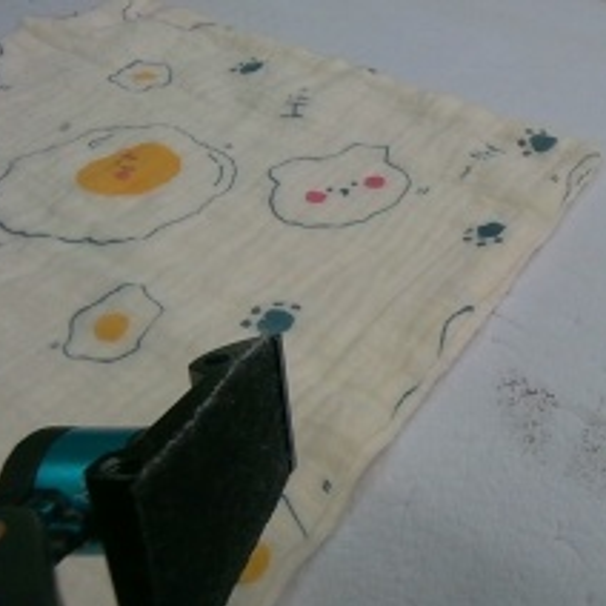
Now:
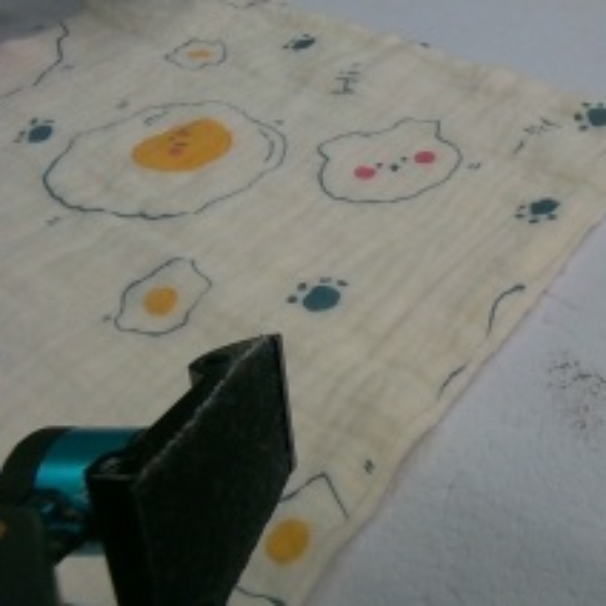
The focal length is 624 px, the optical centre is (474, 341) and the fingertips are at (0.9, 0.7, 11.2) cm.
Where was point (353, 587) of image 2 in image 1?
[313, 604]
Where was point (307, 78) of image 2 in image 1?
[255, 102]
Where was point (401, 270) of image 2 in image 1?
[354, 293]
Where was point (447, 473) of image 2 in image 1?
[402, 489]
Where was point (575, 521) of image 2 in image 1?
[526, 531]
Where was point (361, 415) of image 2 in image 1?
[317, 437]
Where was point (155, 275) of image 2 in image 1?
[105, 301]
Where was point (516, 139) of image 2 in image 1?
[463, 164]
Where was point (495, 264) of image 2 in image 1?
[445, 286]
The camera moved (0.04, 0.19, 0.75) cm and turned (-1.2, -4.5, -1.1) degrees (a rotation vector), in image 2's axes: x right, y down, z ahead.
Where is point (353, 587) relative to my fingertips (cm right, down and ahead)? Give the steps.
In image 1: (313, 604)
Lens distortion: small
Without the rotation = (313, 604) rotated by (1.2, 4.5, 1.1) degrees = (361, 582)
Disparity in x = 361 − 353 = 8 px, too small to triangulate
Depth by eye ≈ 13.4 cm
Right of the camera = (x − centre x) × depth ÷ focal length = (353 − 474) × 13.4 ÷ 624 = -2.6 cm
Down from the camera = (y − centre y) × depth ÷ focal length = (587 − 341) × 13.4 ÷ 624 = 5.3 cm
From the fingertips = (right, down, depth) − fingertips = (-2.6, 5.3, 13.4) − (0.9, 0.7, 11.2) = (-3.5, 4.6, 2.2) cm
Would closing now pinch that exact spot? no
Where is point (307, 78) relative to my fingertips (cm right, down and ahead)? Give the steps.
In image 1: (255, 102)
Lens distortion: small
Without the rotation = (255, 102) rotated by (1.2, 4.5, 1.1) degrees = (312, 89)
Disparity in y = 89 − 78 = 11 px
Pixels from centre = 89 − 341 = -252 px
Depth = (focal length × move down − pixels from centre × move ahead) ÷ disparity = (624 × 0.19 − (-252) × 0.75) ÷ 11 = (118.56 − (-189)) ÷ 11 = 307.56 ÷ 11 = 28.0 cm
Right of the camera = (x − centre x) × depth ÷ focal length = (307 − 474) × 28.0 ÷ 624 = -7.5 cm
Down from the camera = (y − centre y) × depth ÷ focal length = (78 − 341) × 28.0 ÷ 624 = -11.8 cm
From the fingertips = (right, down, depth) − fingertips = (-7.5, -11.8, 28.0) − (0.9, 0.7, 11.2) = (-8.4, -12.5, 16.8) cm
Would closing now pinch that exact spot? no
